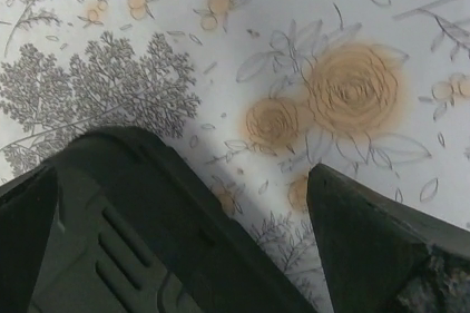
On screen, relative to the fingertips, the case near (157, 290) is lower.
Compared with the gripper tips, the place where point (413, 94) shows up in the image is higher.
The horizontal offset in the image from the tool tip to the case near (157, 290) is 1.0 centimeters to the left.
